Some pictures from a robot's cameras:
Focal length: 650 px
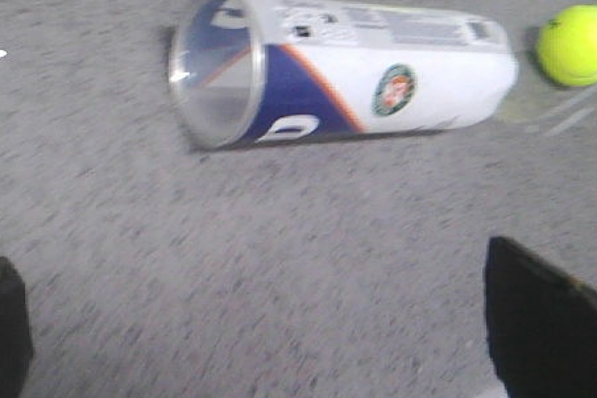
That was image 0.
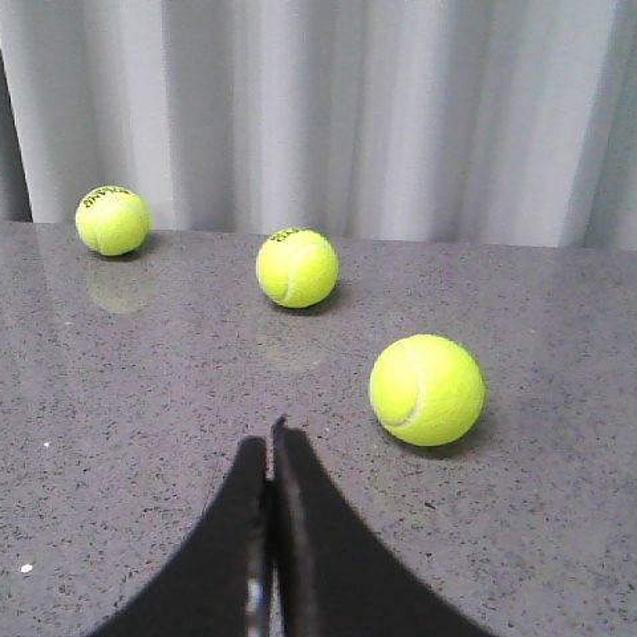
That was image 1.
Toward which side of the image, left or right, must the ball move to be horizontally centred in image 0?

left

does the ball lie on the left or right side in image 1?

right

